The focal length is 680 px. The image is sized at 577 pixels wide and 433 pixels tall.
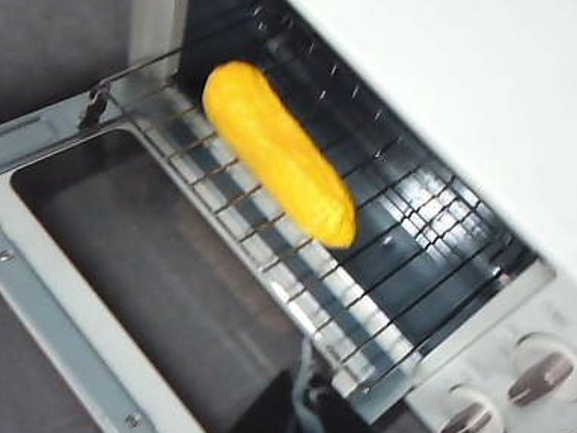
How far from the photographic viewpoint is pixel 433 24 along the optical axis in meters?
0.339

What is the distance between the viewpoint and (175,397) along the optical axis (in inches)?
15.47

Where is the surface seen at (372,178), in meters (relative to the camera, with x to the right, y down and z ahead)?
(0.063, -0.028, 0.507)

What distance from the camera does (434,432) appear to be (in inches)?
16.26

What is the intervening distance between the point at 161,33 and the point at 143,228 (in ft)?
0.421

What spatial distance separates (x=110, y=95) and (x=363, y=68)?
0.224 metres

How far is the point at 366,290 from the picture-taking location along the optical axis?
42.6cm

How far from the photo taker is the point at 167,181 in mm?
494

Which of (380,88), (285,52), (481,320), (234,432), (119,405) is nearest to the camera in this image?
(234,432)

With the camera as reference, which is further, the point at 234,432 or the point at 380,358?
the point at 380,358

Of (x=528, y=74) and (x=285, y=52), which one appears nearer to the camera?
(x=528, y=74)

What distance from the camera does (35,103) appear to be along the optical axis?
19.61 inches

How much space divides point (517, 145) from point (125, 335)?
0.247 m

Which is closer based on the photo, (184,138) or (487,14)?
(487,14)

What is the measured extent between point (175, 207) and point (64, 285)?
0.105 metres

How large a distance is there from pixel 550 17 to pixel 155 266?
0.928 ft

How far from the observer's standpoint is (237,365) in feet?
1.425

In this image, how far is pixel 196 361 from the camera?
0.429 meters

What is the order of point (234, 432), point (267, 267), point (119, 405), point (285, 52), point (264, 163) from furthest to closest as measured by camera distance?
1. point (285, 52)
2. point (267, 267)
3. point (264, 163)
4. point (119, 405)
5. point (234, 432)

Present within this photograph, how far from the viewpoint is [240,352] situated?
0.439 metres

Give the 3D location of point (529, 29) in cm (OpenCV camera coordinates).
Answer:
(12.6, -9.7, 35.9)

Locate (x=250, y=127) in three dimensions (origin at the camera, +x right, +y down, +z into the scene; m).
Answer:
(-0.022, -0.052, 0.404)

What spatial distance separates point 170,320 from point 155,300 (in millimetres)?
17
